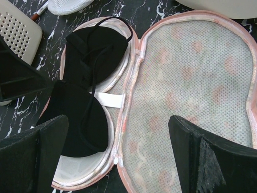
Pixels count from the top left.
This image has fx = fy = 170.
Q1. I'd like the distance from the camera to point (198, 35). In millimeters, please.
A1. 283

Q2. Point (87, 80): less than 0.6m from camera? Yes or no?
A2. yes

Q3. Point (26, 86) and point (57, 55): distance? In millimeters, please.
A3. 195

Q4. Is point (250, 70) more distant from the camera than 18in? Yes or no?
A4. no

